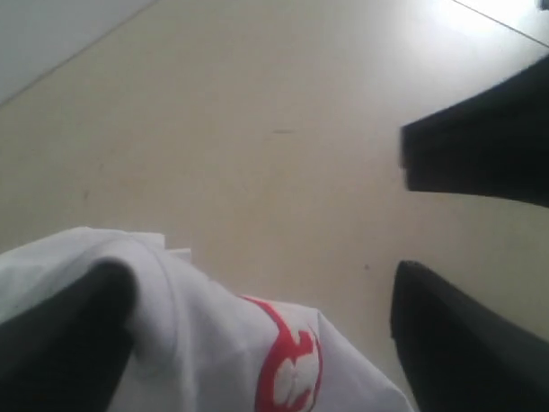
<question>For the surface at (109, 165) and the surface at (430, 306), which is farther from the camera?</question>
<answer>The surface at (109, 165)</answer>
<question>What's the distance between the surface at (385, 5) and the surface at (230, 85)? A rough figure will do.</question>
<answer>About 0.28m</answer>
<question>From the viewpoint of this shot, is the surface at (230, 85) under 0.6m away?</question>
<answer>Yes</answer>
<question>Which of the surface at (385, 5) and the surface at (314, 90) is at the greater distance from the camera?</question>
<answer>The surface at (385, 5)</answer>
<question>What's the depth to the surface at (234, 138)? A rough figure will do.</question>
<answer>About 0.42m</answer>
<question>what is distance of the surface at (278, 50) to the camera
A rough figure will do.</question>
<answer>About 0.50m</answer>
